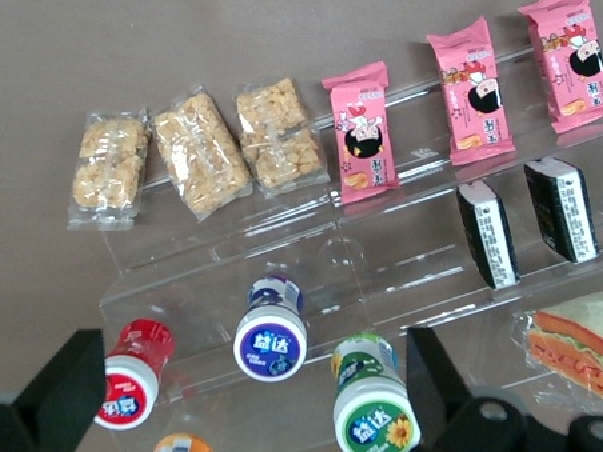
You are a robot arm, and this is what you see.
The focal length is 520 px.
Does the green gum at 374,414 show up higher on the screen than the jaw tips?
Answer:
No
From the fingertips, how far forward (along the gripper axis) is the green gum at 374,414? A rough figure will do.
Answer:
About 152 mm
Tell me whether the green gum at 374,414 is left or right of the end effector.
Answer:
Right
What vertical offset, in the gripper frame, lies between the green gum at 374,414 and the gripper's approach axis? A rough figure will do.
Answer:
130 mm down
